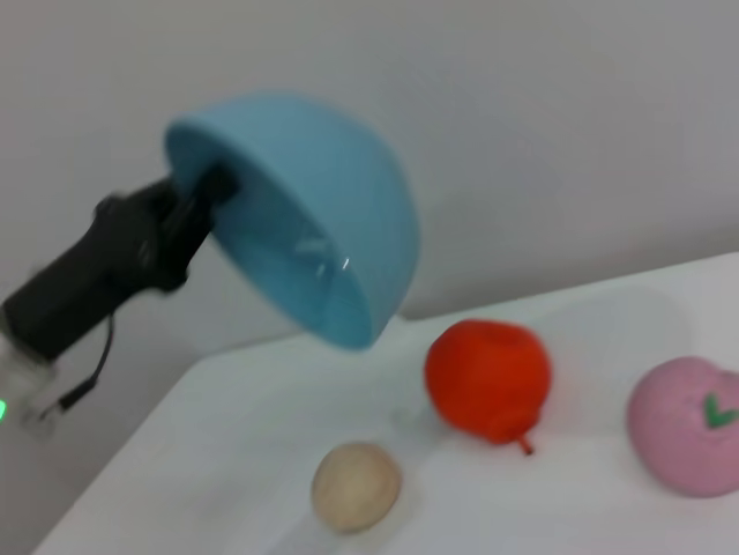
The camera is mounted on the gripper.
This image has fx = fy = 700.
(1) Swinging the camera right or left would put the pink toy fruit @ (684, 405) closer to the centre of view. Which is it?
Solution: right
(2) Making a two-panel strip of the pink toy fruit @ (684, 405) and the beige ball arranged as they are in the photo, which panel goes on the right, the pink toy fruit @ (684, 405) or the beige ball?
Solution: the pink toy fruit
